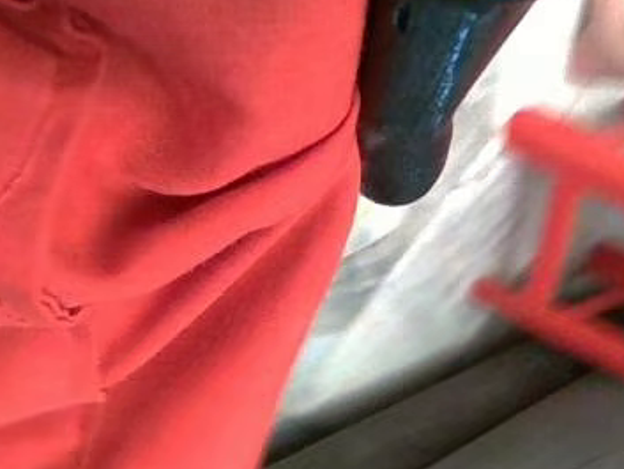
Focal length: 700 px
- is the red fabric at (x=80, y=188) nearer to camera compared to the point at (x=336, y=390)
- yes
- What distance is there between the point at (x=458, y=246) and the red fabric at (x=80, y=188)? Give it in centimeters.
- approx. 103 centimeters
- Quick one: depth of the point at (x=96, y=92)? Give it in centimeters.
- approx. 7 centimeters
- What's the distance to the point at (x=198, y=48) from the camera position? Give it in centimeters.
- approx. 6 centimeters
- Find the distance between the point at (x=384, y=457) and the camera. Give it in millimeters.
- approx. 933 millimeters
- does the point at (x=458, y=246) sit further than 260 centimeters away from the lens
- no
